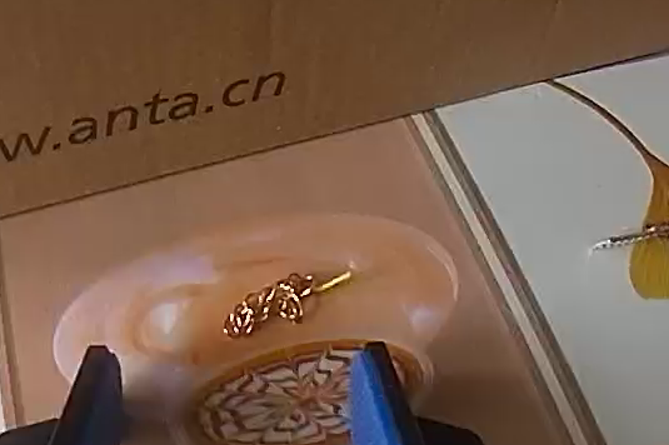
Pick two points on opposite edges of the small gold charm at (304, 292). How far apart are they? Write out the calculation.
Real size ≈ 2.6 cm
Opposite edges: (223, 333), (349, 270)
Apparent size = sqrt((349 - 223)^2 + (333 - 270)^2) = 141 px
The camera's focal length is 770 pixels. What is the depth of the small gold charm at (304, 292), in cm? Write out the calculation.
Distance from the camera = focal length * real size / apparent size = 770 * 2.6 / 141 = 14.2 cm
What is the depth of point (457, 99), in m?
0.17
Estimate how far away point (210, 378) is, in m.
0.13
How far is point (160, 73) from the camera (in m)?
0.13
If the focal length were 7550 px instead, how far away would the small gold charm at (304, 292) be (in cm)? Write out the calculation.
Distance from the camera = focal length * real size / apparent size = 7550 * 2.6 / 141 = 139.2 cm
